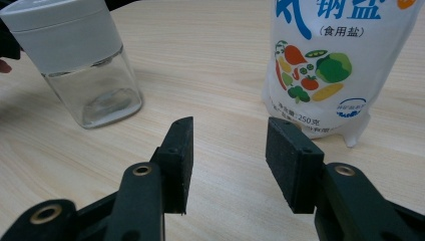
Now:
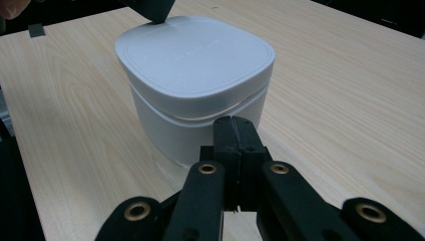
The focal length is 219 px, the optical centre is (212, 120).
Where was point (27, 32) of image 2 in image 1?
out of view
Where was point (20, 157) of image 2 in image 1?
out of view
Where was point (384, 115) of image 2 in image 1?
[244, 46]
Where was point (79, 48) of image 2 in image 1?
out of view
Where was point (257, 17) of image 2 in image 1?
[144, 21]
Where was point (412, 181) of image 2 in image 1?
[263, 73]
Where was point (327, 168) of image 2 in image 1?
[202, 88]
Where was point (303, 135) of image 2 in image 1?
[183, 76]
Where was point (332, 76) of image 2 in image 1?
[206, 37]
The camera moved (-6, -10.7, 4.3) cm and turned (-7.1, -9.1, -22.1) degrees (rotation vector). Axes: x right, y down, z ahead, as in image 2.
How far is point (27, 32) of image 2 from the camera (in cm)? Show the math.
Same point in image 1: out of view, so can't triangulate
Depth ≈ 36.1 cm
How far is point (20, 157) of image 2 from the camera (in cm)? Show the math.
Same point in image 1: out of view, so can't triangulate
Depth ≈ 20.8 cm
